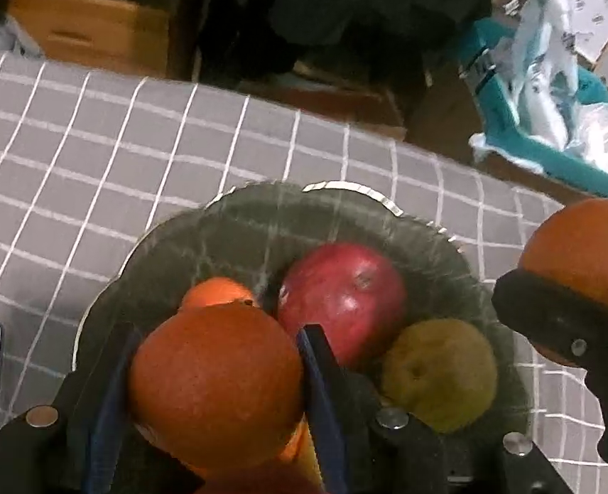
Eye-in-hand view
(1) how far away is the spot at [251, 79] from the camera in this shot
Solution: roughly 72.9 cm
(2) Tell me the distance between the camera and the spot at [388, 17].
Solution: roughly 55.2 cm
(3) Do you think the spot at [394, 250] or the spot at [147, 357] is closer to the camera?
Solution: the spot at [147, 357]
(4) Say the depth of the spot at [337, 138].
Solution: roughly 32.4 cm
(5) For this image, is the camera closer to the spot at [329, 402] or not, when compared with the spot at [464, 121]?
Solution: yes
